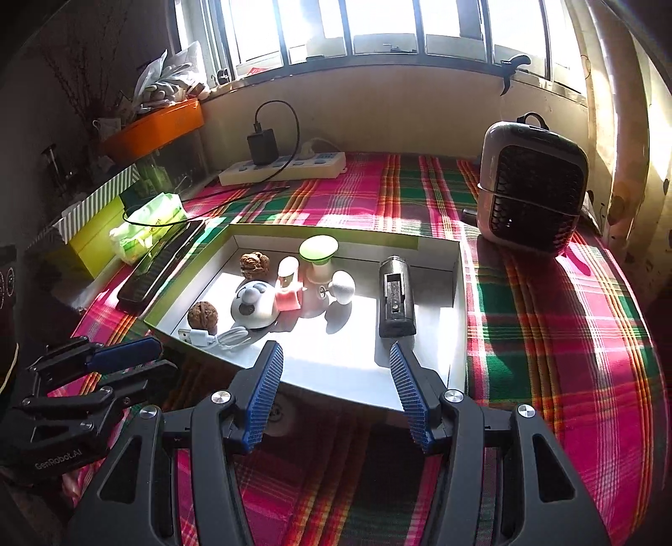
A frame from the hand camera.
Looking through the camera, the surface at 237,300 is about 202 mm away.
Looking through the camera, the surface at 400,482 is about 112 mm away.
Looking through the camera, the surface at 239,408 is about 73 mm away.
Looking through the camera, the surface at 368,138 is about 478 mm away.
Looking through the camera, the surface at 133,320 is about 234 mm away.
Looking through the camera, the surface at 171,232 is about 341 mm away.
